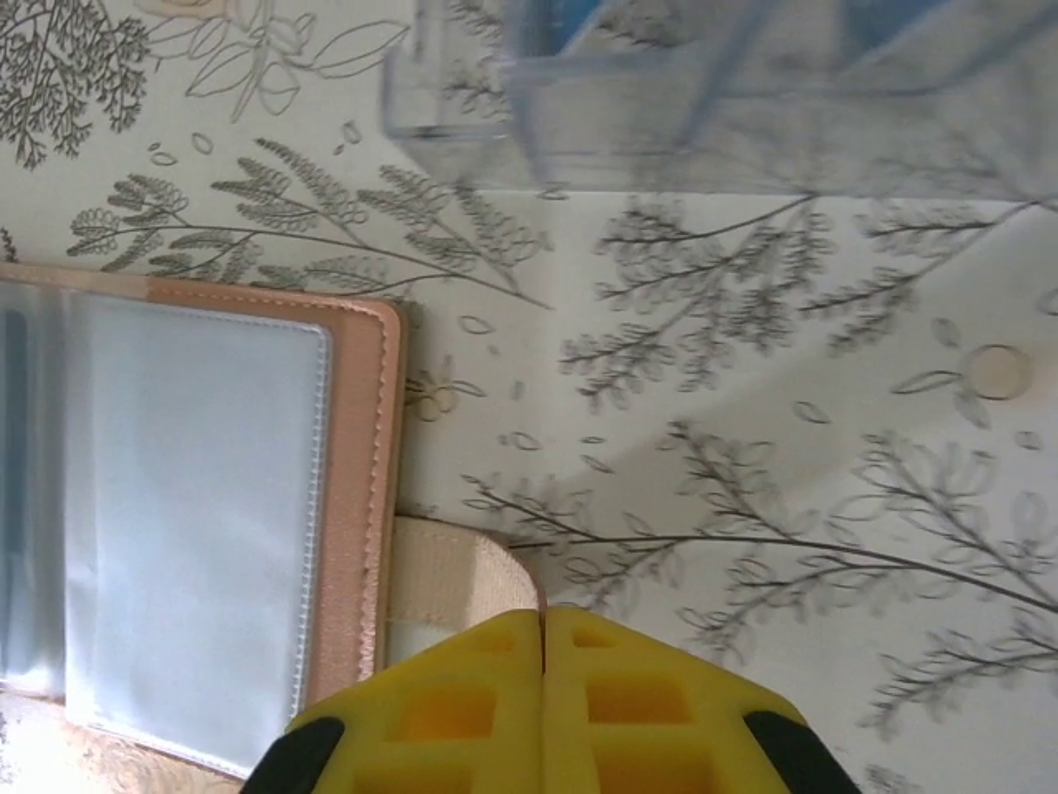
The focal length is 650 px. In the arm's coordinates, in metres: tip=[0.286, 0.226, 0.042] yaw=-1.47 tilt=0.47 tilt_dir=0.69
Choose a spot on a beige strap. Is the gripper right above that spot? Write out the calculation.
Beige strap: pixel (471, 571)
Going straight down, the gripper lands at: (581, 578)
Error right in the picture ≈ -0.021 m
Error up in the picture ≈ 0.000 m
Picture right, in the arm's axes = (cos(yaw), sin(yaw)) = (cos(-1.47), sin(-1.47)) = (0.101, -0.995)
Picture up, in the arm's axes = (-sin(yaw), cos(yaw)) = (0.995, 0.101)
Move = error right * picture right + error up * picture up = -0.021 * (0.101, -0.995) + 0.000 * (0.995, 0.101) = (-0.002, 0.021) m
Goal = tip + move = (0.286, 0.226) + (-0.002, 0.021) = (0.284, 0.247) m
Distance to move = sqrt((-0.002)^2 + 0.021^2) = 0.021 m
Lined up (within 0.02 m)? 0.021 >= 0.02, so no
